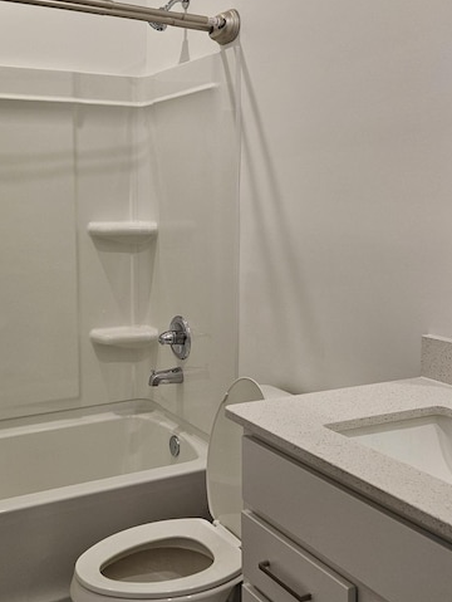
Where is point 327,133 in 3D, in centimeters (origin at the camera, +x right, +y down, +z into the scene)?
(29, -48, 197)

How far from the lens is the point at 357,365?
1929 millimetres

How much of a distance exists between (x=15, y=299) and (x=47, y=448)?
0.62 meters

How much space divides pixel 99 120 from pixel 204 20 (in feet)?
2.52

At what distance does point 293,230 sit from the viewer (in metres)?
2.15

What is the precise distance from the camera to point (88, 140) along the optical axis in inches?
113

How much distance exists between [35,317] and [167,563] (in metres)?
1.22

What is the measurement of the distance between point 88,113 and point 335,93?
1.31 m

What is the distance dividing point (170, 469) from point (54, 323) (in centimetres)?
88

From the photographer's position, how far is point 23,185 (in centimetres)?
273

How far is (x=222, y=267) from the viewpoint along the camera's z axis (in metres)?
2.49

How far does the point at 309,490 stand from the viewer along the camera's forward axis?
4.01 ft

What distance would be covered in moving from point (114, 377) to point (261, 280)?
1018 millimetres

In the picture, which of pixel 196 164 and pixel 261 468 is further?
pixel 196 164

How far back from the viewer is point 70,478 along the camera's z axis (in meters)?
2.82

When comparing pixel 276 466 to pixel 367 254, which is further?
pixel 367 254

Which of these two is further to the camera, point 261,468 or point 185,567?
point 185,567

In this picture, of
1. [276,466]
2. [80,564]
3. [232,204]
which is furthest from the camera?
[232,204]

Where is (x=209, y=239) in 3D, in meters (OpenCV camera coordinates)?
(-0.07, -0.23, 2.55)

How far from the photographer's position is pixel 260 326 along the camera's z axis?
2.34 metres

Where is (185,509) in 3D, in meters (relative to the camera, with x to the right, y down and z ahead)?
(-0.14, 0.71, 2.36)

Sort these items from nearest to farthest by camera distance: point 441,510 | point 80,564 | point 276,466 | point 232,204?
point 441,510 < point 276,466 < point 80,564 < point 232,204

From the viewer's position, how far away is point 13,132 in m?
2.70
